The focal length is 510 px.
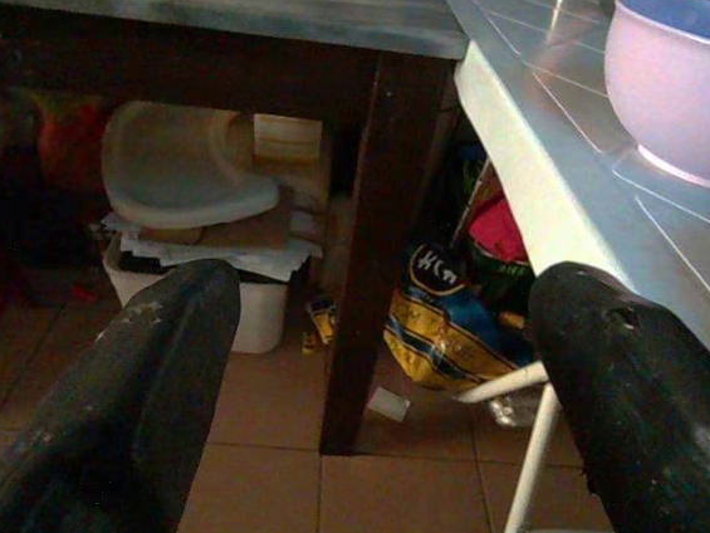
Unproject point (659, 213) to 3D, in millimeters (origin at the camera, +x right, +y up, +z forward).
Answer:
(126, 22, 212)

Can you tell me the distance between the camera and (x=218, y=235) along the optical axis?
83.8 centimetres

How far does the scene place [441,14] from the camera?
1.411ft

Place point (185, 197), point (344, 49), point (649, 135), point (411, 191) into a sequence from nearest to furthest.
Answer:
point (649, 135) → point (344, 49) → point (411, 191) → point (185, 197)

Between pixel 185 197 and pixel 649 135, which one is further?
pixel 185 197

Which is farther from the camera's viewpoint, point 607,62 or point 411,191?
point 411,191

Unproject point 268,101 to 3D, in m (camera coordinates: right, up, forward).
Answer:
(-0.074, 0.142, 0.441)

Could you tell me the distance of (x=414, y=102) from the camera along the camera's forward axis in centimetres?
43.6

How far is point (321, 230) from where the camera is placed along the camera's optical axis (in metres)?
0.89

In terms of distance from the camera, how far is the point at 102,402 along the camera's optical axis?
60 millimetres

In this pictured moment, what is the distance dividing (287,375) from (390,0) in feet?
2.24

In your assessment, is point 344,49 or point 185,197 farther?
point 185,197

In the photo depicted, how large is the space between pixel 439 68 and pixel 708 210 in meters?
0.25

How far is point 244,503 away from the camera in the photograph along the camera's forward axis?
78.3cm

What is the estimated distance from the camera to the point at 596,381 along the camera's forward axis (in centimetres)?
7.6

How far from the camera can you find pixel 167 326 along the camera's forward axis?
71 mm

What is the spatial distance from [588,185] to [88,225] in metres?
1.00

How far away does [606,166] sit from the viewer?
0.24 m

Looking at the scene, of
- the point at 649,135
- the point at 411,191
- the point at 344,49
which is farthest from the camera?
the point at 411,191

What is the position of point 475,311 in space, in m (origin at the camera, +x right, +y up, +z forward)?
(0.195, -0.072, 0.833)

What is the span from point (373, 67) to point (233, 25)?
4.55 inches

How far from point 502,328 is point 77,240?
2.747 ft

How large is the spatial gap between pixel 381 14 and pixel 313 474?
686 millimetres
